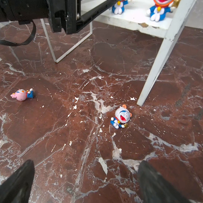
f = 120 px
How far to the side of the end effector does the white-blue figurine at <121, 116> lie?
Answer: Right 0.078 metres
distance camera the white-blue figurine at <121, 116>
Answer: 0.245 metres
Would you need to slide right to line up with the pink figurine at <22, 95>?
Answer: No
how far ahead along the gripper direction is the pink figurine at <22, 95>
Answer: 0.216 metres
